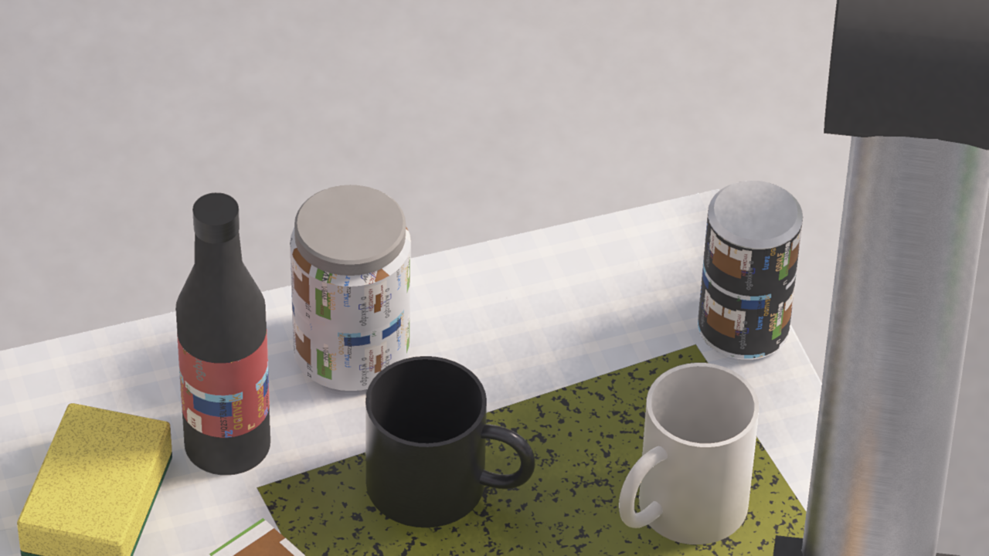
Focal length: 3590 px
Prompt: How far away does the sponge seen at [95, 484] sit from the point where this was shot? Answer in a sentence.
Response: The distance between the lens and the sponge seen at [95, 484] is 2.42 metres.

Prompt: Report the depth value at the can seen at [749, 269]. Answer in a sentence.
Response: Looking through the camera, the can seen at [749, 269] is about 2.48 metres away.

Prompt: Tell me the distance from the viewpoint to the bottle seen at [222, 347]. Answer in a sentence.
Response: From the viewpoint of this photo, the bottle seen at [222, 347] is 2.38 metres away.

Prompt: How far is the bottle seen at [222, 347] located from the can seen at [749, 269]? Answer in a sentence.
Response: The direct distance between the bottle seen at [222, 347] and the can seen at [749, 269] works out to 0.38 metres.

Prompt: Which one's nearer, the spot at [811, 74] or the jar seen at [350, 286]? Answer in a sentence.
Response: Between the spot at [811, 74] and the jar seen at [350, 286], the one closer to the camera is the jar seen at [350, 286].

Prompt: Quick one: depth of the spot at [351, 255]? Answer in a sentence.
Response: The camera sees the spot at [351, 255] at a depth of 2.43 metres.

